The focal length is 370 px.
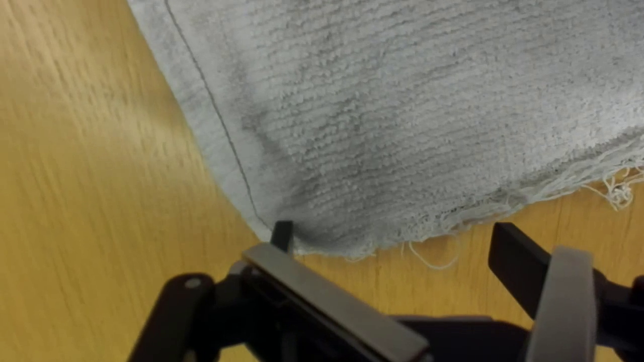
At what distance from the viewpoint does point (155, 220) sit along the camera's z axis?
0.176 m

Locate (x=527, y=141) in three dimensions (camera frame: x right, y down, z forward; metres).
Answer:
(0.095, -0.020, 0.172)

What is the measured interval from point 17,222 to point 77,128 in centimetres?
5.7

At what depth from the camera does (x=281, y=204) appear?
176 mm

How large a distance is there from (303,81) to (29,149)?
0.124m

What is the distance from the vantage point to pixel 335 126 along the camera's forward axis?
0.165m

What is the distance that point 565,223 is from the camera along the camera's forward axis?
7.35 inches

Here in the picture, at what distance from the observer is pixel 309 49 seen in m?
0.153

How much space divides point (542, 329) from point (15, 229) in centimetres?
21.6

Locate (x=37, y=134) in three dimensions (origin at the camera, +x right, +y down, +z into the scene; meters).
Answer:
(-0.125, -0.021, 0.161)

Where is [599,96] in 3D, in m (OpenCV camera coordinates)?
(0.125, -0.039, 0.167)

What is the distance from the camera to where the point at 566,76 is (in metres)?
0.162

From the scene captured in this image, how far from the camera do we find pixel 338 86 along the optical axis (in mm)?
160

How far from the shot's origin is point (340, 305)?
8.9 centimetres

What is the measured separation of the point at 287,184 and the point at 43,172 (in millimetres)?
110

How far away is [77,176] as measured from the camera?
0.551 ft

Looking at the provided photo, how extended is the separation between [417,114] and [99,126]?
14.0 centimetres

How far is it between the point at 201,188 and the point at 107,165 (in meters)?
0.042
